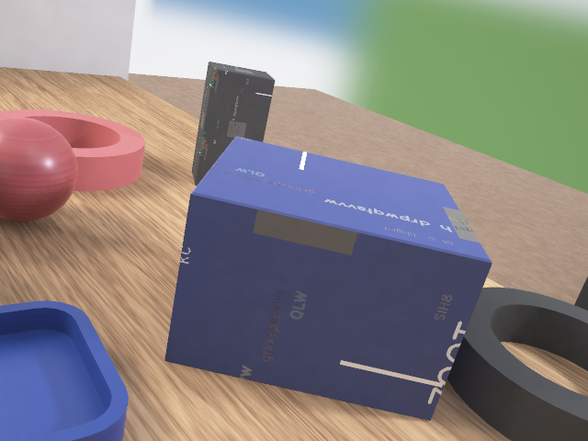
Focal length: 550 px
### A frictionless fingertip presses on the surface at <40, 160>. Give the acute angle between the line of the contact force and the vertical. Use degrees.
61

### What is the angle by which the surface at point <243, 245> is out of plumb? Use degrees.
0

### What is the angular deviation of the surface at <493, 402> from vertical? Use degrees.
0

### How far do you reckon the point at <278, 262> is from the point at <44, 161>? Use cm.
15.3

